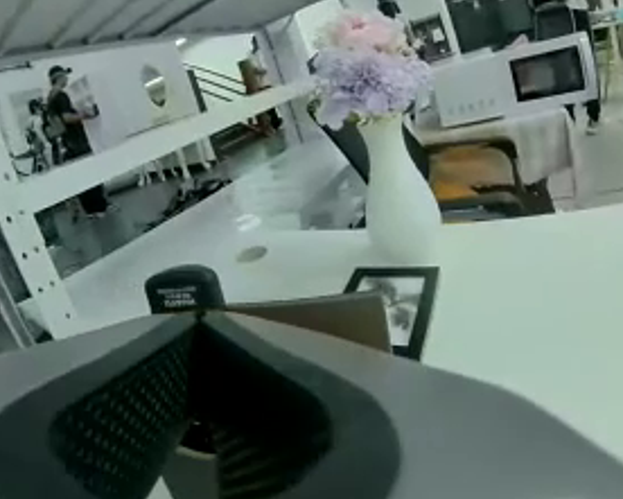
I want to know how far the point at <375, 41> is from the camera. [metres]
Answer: 0.40 m, roughly.
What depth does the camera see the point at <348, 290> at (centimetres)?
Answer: 48 cm or so.
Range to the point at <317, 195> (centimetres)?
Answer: About 122 cm.
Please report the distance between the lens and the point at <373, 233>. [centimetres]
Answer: That's 51 cm.
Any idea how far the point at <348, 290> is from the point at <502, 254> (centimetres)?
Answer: 21 cm or so.
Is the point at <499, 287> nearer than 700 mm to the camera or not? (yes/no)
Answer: Yes.
